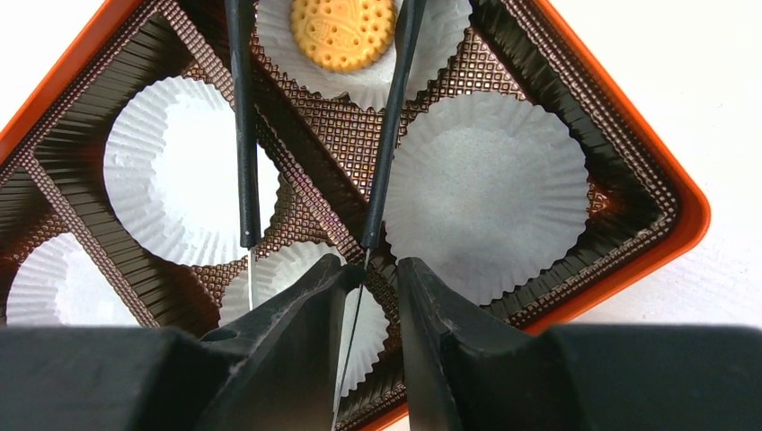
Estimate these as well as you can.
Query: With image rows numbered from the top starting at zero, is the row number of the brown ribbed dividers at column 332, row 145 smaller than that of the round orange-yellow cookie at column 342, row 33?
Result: no
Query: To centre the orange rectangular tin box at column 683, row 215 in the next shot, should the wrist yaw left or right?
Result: right
